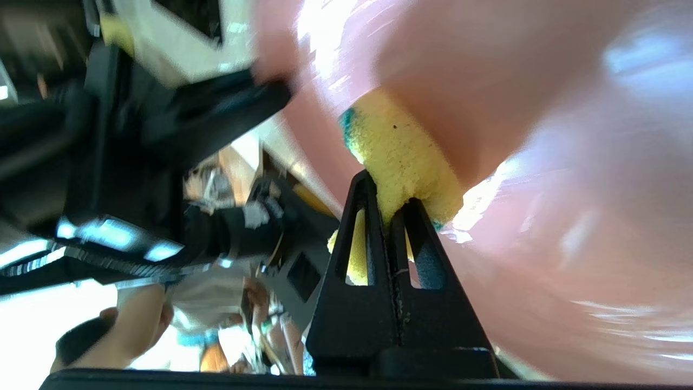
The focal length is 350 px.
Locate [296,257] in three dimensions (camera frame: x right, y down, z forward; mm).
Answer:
(-74, 88, 514)

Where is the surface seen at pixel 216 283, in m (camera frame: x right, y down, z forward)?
(-0.436, 0.287, 1.157)

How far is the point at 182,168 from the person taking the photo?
17.8 cm

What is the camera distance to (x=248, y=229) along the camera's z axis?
0.480m

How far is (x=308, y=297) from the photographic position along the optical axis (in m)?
0.494

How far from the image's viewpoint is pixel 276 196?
0.529m

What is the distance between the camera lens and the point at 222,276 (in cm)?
116.8

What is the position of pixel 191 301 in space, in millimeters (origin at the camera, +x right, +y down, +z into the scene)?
(-502, 337, 1122)

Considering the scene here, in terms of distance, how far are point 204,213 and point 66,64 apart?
0.980 metres

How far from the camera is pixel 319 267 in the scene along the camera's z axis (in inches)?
19.05

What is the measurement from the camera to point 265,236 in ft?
1.636

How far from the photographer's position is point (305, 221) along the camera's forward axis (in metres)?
0.498

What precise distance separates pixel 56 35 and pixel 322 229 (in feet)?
3.505

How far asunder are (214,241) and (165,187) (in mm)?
285

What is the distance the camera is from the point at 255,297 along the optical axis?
3.789ft
